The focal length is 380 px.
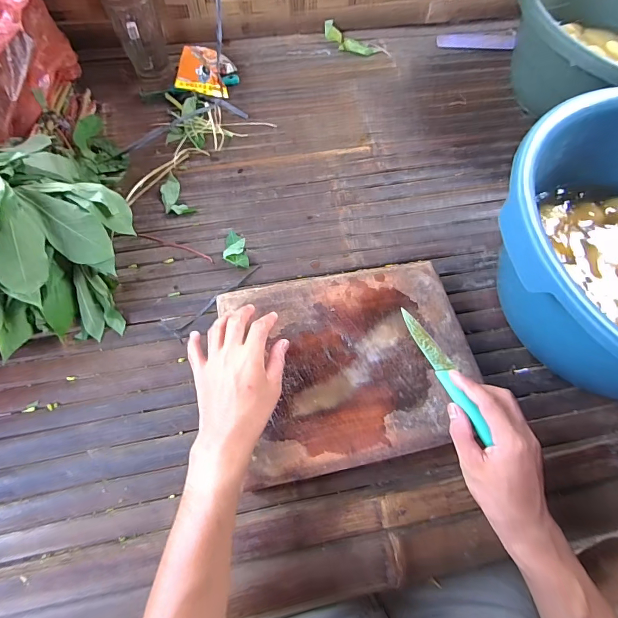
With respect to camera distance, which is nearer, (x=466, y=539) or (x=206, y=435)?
(x=206, y=435)

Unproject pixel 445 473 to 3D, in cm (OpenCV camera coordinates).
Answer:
(15.2, 18.3, 42.1)

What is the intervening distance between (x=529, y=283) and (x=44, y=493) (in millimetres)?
534

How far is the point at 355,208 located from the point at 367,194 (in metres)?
0.034

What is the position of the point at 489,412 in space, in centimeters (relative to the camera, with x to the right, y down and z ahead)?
(16.9, 9.8, 35.5)

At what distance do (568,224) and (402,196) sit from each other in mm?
228

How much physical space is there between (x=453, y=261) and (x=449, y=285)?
0.041m

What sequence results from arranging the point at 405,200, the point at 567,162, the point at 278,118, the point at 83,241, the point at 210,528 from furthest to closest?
1. the point at 278,118
2. the point at 405,200
3. the point at 567,162
4. the point at 83,241
5. the point at 210,528

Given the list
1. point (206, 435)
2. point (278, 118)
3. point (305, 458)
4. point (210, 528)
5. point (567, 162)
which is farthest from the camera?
point (278, 118)

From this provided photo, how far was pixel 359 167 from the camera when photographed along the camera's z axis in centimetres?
60.8

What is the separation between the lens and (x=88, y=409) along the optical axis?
436 mm

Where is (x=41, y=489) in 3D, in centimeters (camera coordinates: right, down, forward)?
(-28.1, 19.0, 39.8)

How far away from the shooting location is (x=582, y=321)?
32.4 centimetres

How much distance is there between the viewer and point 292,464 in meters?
0.392

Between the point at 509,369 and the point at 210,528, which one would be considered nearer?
the point at 210,528

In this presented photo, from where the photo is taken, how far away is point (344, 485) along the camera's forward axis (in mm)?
418

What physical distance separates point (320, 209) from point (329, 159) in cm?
9.7

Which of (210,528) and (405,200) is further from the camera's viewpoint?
(405,200)

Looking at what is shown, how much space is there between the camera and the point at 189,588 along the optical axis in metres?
0.285

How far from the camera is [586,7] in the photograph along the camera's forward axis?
2.260 feet

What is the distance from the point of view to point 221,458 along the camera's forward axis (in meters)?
0.322

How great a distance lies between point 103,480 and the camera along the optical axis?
40.5 cm

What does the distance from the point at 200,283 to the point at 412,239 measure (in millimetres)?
312
